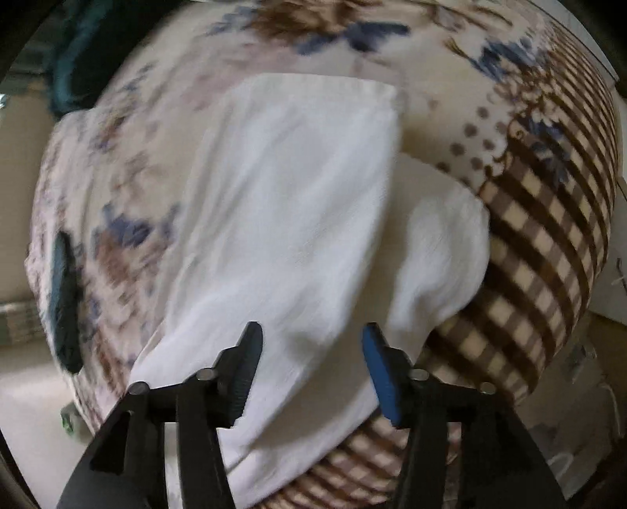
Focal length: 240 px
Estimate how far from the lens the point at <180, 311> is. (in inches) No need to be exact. Its depth is about 8 in.
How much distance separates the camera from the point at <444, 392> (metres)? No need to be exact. I'd say 0.06 m.
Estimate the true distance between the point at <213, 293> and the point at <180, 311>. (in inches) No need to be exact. I'd say 2 in.
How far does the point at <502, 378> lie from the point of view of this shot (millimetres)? It's 110 mm away.
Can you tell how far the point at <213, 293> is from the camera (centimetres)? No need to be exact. About 17 cm.
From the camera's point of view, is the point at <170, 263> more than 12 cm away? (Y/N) Y
